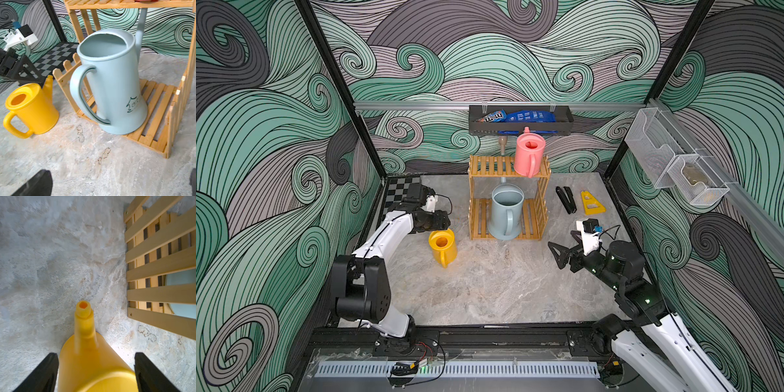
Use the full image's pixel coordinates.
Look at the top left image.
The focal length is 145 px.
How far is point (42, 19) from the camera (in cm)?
79.0
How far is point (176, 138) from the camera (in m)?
0.356
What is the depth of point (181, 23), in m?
0.540
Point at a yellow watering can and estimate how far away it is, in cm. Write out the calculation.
Location: (32, 109)
Edges: (23, 85), (37, 134)
Apparent size = √((37 − 23)² + (134 − 85)²) = 51 px
Actual size ≈ 14.2 cm
Depth = focal length × actual size ÷ apparent size = 145 × 14.2 ÷ 51 = 40.4 cm
